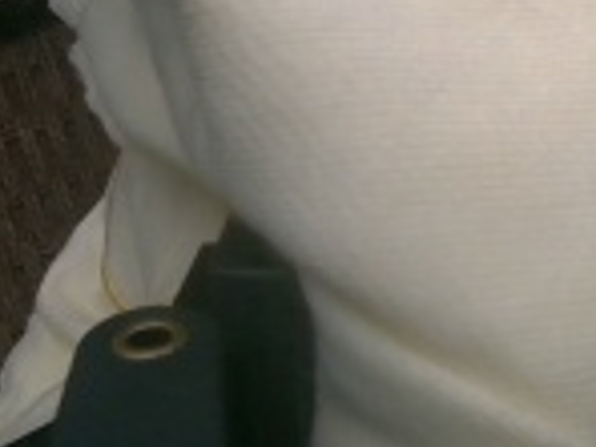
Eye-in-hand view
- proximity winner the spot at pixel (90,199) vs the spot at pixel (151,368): The spot at pixel (151,368)
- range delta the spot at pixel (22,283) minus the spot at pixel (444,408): 283 millimetres
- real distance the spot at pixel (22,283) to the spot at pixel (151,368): 301 millimetres
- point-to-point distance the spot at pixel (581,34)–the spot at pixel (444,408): 33 millimetres
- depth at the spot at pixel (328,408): 80 millimetres
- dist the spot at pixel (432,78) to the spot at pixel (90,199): 314 millimetres
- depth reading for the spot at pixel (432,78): 68 millimetres
